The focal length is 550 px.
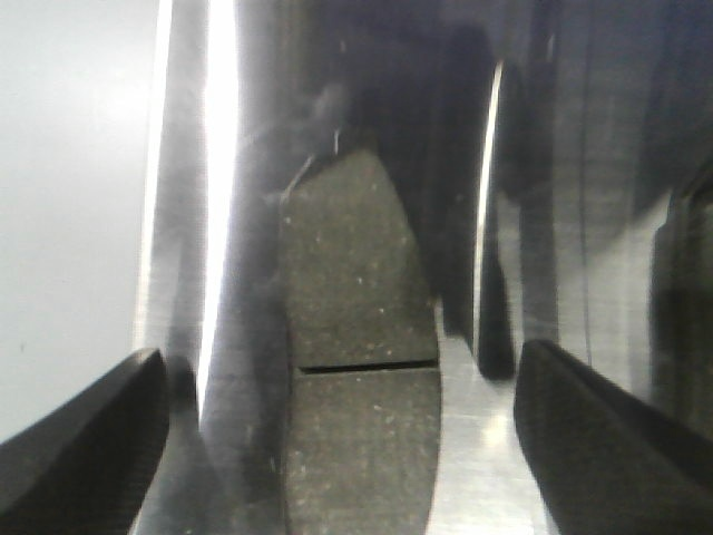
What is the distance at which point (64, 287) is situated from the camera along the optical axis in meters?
0.136

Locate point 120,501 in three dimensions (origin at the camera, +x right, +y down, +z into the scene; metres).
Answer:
(-0.038, 0.045, 0.096)

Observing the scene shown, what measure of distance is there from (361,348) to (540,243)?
0.167 feet

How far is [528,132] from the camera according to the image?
0.451 feet

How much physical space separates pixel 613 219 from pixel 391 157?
0.185ft

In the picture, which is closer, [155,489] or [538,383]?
[538,383]

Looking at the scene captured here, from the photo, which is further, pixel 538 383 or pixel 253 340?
pixel 253 340

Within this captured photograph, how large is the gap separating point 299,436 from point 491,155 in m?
0.082

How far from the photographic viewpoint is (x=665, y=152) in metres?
0.138

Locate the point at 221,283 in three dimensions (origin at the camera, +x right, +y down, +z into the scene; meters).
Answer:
(-0.029, 0.010, 0.132)

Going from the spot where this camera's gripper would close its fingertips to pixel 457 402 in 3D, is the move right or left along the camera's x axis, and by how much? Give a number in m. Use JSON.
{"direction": "right", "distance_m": 0.027}

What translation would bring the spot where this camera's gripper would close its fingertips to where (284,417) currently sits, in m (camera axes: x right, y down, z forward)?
(-0.014, 0.012, 0.010)

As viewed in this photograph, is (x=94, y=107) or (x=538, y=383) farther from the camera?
(x=94, y=107)

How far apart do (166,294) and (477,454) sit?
8.3 centimetres

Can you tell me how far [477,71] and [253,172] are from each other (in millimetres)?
62

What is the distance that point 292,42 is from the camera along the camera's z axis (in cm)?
13.8

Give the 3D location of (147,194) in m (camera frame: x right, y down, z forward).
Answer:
(-0.047, -0.011, 0.135)

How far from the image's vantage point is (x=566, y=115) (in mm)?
138

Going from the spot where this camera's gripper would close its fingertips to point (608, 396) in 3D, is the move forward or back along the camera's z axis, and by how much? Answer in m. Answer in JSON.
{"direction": "back", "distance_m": 0.026}

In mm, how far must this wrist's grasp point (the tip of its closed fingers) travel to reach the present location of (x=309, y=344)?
12

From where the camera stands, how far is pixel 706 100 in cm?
14.0

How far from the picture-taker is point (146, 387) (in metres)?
0.105

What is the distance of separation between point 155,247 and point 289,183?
0.118 ft

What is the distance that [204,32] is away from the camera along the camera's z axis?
137 millimetres

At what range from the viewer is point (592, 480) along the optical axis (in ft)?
0.300
